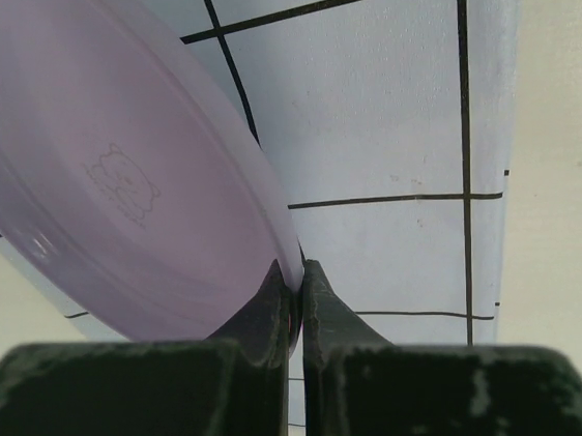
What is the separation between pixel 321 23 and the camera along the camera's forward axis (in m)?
0.14

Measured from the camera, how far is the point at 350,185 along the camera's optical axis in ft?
0.58

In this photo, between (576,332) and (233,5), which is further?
(576,332)

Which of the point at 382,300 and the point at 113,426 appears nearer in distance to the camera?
the point at 113,426

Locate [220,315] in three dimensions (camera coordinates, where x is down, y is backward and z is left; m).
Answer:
(0.047, -0.195, 0.034)

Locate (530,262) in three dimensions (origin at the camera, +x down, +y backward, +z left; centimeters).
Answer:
(2.1, -18.2, -11.1)

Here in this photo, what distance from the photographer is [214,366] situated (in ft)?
0.11

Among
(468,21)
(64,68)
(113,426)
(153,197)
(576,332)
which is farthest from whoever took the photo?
(576,332)

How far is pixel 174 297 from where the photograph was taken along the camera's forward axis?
0.21 meters

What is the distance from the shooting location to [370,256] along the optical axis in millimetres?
203

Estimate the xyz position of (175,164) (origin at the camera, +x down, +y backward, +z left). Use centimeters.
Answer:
(-2.1, -15.7, 4.5)

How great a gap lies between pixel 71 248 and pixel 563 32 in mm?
231

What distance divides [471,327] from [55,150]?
8.99 inches

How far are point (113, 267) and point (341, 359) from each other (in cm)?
20.3

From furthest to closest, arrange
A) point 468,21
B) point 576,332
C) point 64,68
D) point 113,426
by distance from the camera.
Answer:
point 576,332 → point 64,68 → point 468,21 → point 113,426

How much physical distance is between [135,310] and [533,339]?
22.0 cm

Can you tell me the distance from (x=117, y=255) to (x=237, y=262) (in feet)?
0.26

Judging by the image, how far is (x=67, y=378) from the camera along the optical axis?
1.30 inches

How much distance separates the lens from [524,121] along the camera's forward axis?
0.14 m

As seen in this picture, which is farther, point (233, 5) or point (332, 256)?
point (332, 256)

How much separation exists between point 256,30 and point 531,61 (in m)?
0.09

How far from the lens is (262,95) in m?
0.16

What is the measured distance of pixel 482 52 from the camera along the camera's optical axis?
0.13 meters
